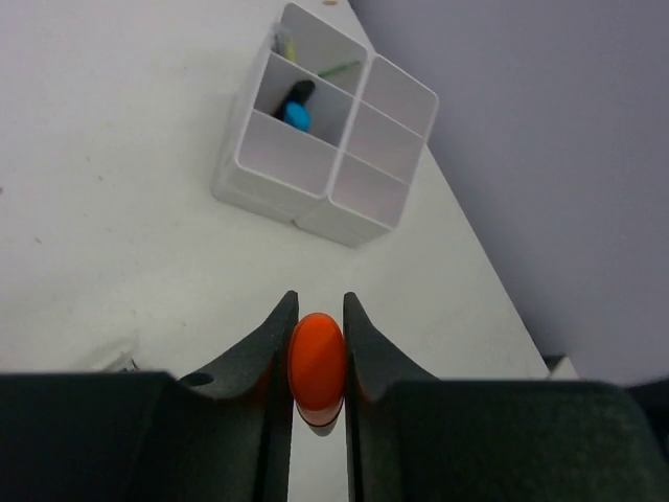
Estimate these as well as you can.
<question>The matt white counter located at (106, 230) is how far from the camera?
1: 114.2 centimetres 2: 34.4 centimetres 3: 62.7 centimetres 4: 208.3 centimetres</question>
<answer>2</answer>
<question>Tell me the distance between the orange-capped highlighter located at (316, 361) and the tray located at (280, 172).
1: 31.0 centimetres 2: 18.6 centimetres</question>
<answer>1</answer>
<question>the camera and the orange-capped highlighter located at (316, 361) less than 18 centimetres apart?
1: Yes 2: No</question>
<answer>1</answer>
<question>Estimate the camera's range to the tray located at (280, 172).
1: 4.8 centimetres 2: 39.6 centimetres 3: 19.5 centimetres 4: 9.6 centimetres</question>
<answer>2</answer>
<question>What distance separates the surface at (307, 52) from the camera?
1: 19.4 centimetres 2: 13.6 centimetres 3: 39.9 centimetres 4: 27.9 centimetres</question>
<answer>3</answer>
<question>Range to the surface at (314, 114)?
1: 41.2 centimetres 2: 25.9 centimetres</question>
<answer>1</answer>
